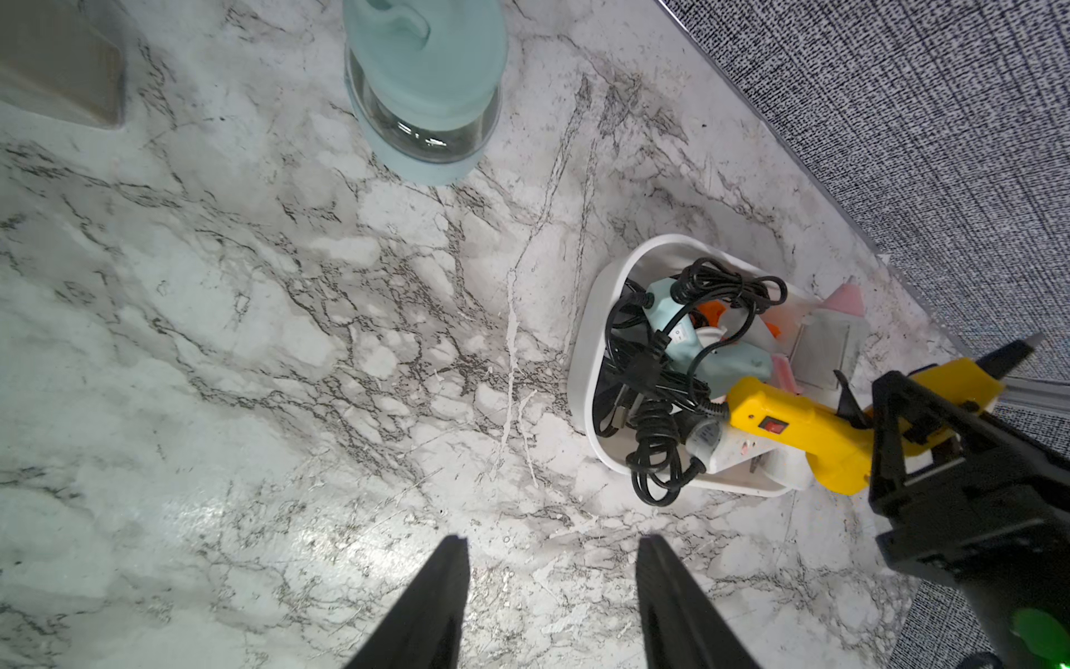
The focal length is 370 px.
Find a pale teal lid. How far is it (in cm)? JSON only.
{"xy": [429, 47], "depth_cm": 15.3}
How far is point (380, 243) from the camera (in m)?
0.252
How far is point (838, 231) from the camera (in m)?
0.401
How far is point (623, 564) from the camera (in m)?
0.355
